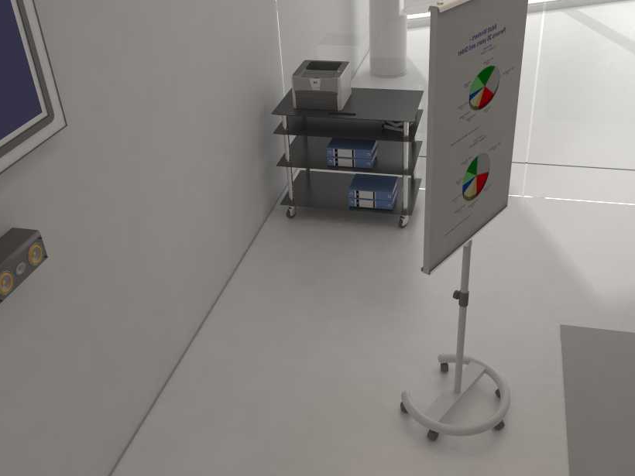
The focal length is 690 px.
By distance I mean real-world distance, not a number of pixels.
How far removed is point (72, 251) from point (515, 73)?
6.40 ft

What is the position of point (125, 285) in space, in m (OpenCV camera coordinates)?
(-0.91, 0.23, 3.27)

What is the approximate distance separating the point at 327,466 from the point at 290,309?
1.20 metres

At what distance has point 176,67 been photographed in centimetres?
356

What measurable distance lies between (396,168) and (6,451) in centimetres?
308

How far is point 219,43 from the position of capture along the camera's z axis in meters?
4.07

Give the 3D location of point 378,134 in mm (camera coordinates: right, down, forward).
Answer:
(417, -712, 4686)

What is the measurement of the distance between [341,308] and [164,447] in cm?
136

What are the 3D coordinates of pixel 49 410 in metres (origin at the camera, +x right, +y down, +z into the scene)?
(-1.07, 0.69, 2.79)

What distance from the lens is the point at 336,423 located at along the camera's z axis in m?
3.48

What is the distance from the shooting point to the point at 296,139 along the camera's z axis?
5.29 meters

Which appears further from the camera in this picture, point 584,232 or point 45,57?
point 584,232

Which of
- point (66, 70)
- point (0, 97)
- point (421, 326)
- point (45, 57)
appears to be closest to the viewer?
point (0, 97)

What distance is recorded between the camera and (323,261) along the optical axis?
4685mm

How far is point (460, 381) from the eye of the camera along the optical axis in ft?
11.2

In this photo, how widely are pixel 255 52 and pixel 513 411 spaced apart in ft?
9.27

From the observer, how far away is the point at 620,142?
4839mm

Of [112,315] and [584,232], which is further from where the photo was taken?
[584,232]

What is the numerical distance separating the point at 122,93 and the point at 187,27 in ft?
2.47

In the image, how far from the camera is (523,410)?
3.47 metres

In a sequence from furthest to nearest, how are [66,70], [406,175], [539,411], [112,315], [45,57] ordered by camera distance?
[406,175]
[539,411]
[112,315]
[66,70]
[45,57]

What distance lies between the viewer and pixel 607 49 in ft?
14.8

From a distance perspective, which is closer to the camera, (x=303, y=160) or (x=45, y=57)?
(x=45, y=57)
